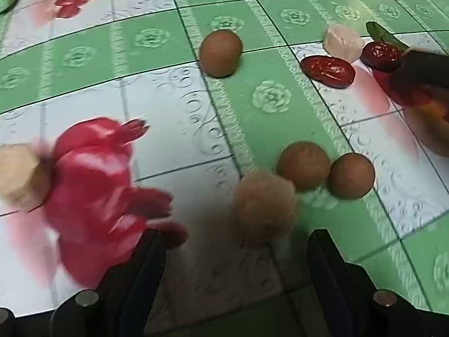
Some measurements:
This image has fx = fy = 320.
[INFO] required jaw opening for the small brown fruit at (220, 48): 0.02 meters
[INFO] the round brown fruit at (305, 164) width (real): 0.02 meters
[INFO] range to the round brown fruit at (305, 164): 0.13 meters
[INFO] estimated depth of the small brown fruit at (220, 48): 0.16 meters
